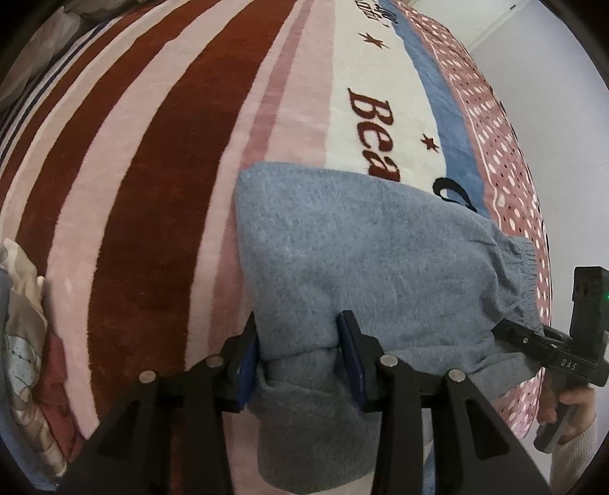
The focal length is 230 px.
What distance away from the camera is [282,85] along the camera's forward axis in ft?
0.574

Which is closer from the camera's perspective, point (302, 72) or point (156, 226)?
point (156, 226)

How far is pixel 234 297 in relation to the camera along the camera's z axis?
135 mm

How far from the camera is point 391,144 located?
0.193 meters

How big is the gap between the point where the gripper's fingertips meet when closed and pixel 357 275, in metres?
0.039

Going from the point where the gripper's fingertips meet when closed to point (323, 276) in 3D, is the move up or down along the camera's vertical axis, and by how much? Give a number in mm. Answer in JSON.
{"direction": "up", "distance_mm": 24}

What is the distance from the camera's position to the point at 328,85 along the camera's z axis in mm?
189

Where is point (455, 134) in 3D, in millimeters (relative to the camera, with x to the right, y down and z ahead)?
(205, -162, 231)

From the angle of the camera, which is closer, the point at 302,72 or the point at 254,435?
the point at 254,435

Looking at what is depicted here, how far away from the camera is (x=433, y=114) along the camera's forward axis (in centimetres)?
22.6

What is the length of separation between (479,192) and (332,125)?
20.2cm

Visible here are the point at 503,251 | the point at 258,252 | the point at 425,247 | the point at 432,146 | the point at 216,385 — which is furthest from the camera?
the point at 432,146

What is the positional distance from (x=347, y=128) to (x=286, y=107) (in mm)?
57

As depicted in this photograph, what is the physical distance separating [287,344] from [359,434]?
64mm

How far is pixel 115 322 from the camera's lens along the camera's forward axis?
0.110 meters

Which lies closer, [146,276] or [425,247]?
[146,276]

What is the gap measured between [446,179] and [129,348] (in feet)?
1.032

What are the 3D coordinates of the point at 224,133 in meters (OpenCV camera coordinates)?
(-0.059, -0.093, 0.153)

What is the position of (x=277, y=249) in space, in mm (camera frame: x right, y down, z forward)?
(-13, -3, 119)

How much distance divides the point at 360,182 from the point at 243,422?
176mm

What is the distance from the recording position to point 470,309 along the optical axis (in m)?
0.152

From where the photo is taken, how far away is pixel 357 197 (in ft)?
0.470

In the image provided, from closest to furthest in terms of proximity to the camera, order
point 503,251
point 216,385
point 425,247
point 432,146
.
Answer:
point 216,385
point 425,247
point 503,251
point 432,146

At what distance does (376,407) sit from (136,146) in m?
0.220

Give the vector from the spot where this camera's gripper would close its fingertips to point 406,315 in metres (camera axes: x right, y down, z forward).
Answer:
(0.067, 0.003, 0.005)

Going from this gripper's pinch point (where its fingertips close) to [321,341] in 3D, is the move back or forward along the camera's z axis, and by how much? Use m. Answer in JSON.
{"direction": "back", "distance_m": 0.026}

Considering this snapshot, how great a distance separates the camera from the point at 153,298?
121 millimetres
